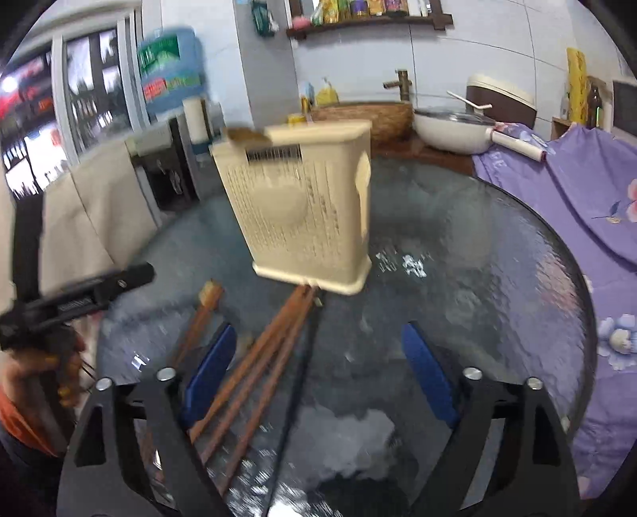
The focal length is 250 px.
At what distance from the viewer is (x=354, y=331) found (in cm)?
21.3

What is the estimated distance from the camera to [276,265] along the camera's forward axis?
271 millimetres

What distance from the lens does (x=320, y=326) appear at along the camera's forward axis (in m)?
0.222

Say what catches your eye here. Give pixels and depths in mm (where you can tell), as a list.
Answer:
- purple flowered cloth (565,175)
- white lidded pan (450,131): 556 mm

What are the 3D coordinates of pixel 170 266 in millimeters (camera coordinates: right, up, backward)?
(-231, -15, -335)

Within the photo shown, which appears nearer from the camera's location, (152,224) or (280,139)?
(280,139)

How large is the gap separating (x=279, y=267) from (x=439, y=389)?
22.1 cm

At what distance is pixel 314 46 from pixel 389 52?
36.4 cm

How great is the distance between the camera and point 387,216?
1.204ft

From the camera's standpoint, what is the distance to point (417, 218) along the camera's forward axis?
35.3cm

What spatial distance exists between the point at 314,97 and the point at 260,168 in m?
1.100

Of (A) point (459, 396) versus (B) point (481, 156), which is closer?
(A) point (459, 396)

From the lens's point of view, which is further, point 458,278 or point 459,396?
point 458,278

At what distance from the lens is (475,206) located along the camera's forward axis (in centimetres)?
36.5

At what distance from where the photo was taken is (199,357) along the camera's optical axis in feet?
0.258

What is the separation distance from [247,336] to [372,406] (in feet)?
0.431

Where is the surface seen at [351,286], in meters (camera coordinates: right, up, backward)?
(0.033, -0.030, -0.246)

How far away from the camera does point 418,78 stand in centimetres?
80.0
